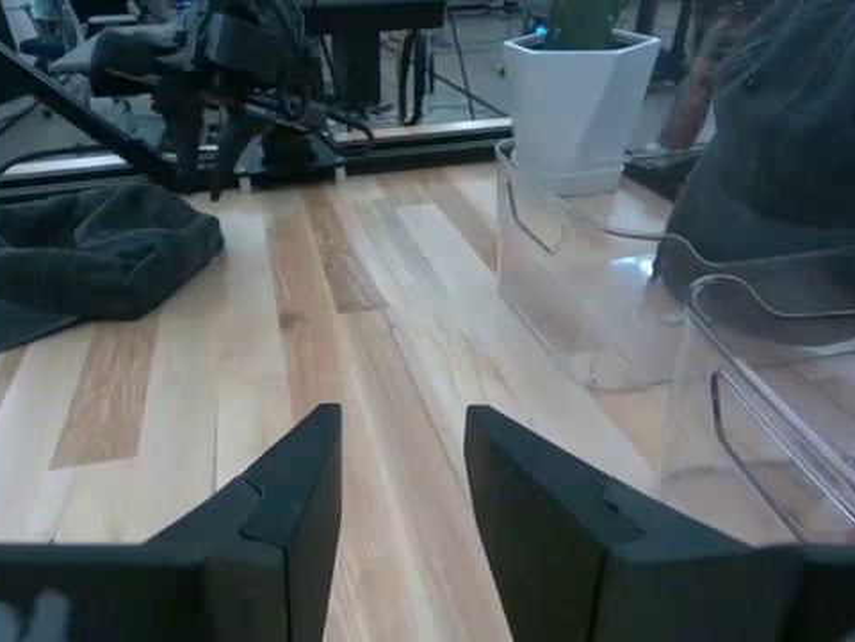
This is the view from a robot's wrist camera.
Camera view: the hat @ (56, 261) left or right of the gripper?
Left.

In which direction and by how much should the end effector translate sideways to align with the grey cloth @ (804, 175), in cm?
25.6 cm to the right.

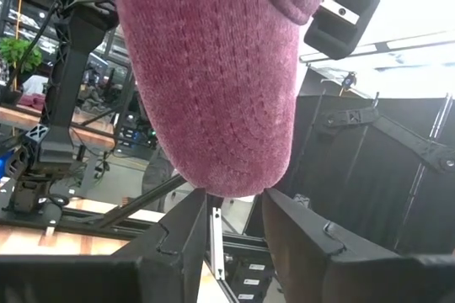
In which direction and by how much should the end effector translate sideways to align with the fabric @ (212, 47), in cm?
1.0 cm to the left.

